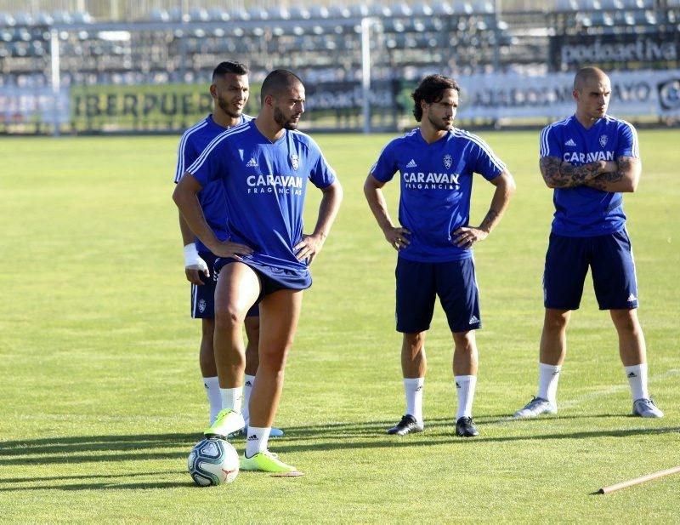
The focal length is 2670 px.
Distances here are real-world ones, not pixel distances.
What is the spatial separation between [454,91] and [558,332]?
2535 mm

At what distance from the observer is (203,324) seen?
663 inches

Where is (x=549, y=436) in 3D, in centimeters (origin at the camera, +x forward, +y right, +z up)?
(1598, 125, -104)

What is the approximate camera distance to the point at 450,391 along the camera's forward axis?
19.2 metres

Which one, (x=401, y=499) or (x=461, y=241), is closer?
(x=401, y=499)

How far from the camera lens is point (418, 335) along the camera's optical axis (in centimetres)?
1680

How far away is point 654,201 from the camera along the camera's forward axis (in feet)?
157

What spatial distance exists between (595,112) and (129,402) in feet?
12.7

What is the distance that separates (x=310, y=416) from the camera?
17484 millimetres

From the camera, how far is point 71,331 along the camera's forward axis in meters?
24.7

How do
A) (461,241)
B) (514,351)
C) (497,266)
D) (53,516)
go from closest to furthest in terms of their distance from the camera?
(53,516)
(461,241)
(514,351)
(497,266)

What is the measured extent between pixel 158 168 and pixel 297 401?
172 feet

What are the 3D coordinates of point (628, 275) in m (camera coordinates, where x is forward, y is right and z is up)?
(17.37, 1.88, -0.08)

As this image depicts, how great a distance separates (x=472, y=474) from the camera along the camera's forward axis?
554 inches

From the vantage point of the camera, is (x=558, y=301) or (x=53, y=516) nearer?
(x=53, y=516)

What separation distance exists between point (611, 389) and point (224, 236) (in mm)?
4350

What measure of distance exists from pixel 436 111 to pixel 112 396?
4.12m

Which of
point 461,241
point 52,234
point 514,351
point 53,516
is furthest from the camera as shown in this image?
point 52,234

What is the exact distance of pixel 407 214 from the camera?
16.5 m

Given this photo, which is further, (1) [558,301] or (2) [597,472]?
(1) [558,301]

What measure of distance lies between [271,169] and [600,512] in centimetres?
285

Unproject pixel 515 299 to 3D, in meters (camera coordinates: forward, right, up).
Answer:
(27.70, 1.82, -0.38)

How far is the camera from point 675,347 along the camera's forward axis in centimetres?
2187
